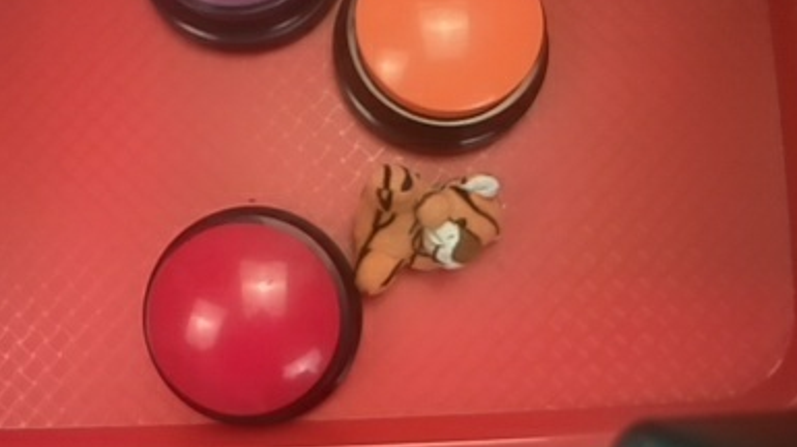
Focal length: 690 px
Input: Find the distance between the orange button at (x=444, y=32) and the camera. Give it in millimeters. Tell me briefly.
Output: The camera is separated from the orange button at (x=444, y=32) by 252 mm.
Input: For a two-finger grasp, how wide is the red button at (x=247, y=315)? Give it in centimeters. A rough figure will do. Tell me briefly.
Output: The red button at (x=247, y=315) is approximately 8 cm in width.
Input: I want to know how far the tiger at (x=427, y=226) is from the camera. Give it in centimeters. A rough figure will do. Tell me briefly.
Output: The tiger at (x=427, y=226) appears at a camera distance of 25 cm.
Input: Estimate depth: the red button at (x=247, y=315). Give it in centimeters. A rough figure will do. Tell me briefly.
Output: Measured from the camera, the red button at (x=247, y=315) is 24 cm away.
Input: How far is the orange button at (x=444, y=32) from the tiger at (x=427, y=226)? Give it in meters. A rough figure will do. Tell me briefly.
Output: The orange button at (x=444, y=32) and the tiger at (x=427, y=226) sit about 0.07 m from each other.
